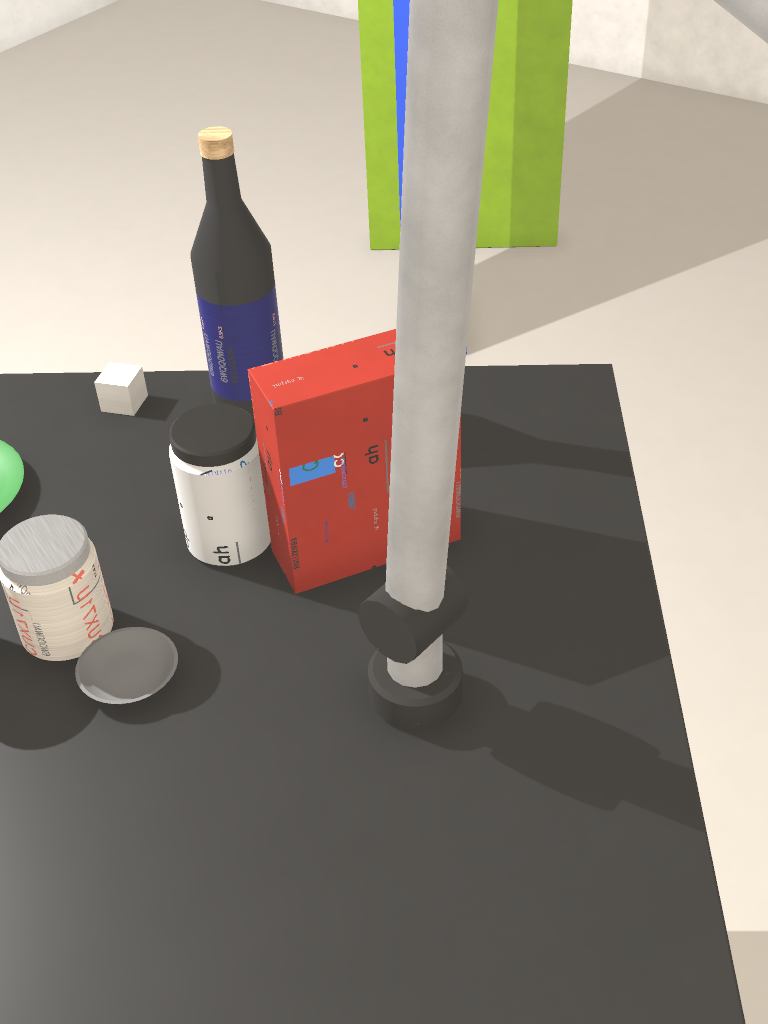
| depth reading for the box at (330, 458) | 978 mm. |
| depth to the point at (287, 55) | 4338 mm. |
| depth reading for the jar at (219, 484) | 1017 mm. |
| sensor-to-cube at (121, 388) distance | 1242 mm. |
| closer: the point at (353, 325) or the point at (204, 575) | The point at (204, 575). |
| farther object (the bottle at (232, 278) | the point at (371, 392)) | The bottle at (232, 278). |
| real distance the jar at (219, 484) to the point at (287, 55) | 3696 mm. |
